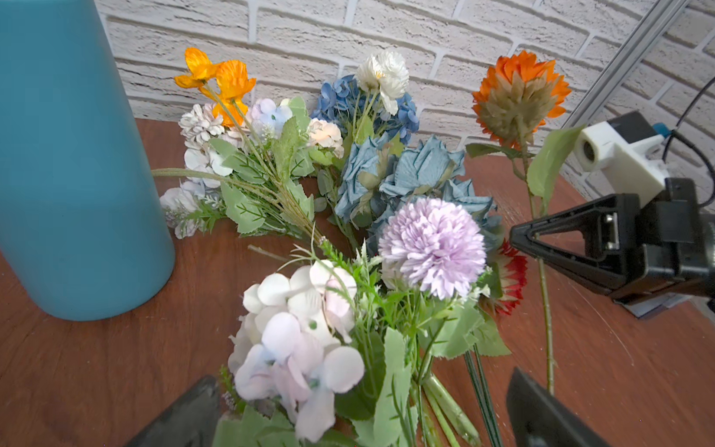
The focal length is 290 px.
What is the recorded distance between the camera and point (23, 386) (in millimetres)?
211

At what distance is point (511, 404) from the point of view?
0.297ft

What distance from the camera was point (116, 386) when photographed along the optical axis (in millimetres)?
223

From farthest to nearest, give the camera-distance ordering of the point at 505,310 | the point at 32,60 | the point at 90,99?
the point at 505,310 > the point at 90,99 > the point at 32,60

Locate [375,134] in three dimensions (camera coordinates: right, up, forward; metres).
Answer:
(0.028, 0.125, 0.436)

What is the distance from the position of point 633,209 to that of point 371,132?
28.4 centimetres

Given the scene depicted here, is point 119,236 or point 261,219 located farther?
point 261,219

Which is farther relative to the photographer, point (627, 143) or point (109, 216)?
point (627, 143)

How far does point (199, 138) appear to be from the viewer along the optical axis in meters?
0.30

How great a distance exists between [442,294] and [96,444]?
0.803 ft

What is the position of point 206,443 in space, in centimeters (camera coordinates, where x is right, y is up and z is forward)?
(-4.4, -6.0, 8.8)

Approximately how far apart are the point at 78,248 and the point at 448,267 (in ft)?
0.77

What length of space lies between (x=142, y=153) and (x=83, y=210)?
49 millimetres

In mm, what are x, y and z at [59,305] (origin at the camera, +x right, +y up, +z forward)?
(-220, -56, 223)

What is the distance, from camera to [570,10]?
49.8cm

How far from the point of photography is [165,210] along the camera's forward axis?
0.29 m

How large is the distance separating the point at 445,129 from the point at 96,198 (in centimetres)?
57.2

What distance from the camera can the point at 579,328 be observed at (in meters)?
0.38

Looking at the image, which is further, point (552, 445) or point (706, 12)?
point (706, 12)

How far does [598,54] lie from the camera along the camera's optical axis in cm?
57.5

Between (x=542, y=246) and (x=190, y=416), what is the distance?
0.903 ft

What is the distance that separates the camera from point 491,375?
11.92 inches

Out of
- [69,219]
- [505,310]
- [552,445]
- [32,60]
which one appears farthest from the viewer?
[505,310]
